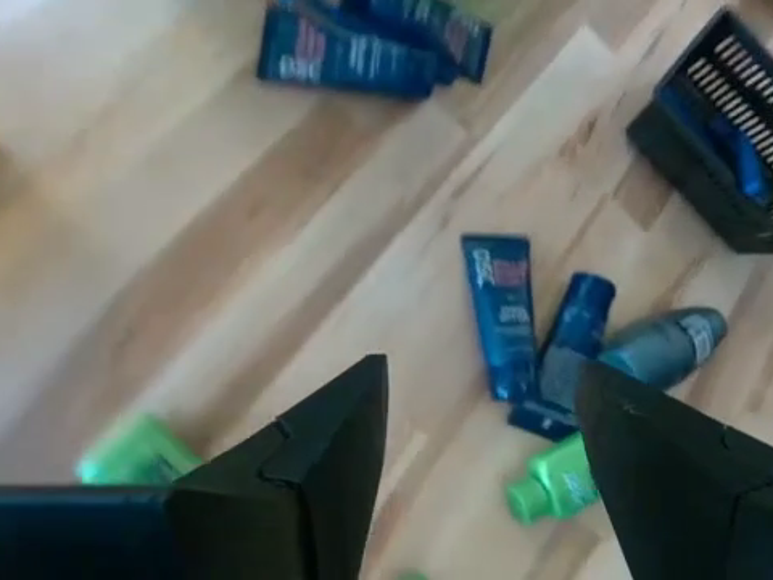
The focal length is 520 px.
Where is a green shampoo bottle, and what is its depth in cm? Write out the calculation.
Position in the image: (556, 490)
Edge pixels: (537, 456), (567, 515)
Apparent size = √((567 − 537)² + (515 − 456)²) = 66 px
Physical size ≈ 3.5 cm
Distance = focal length × physical size / apparent size = 520 × 3.5 / 66 = 27.6 cm
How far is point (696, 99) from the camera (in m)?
0.402
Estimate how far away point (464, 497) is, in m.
0.295
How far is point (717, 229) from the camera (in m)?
0.386
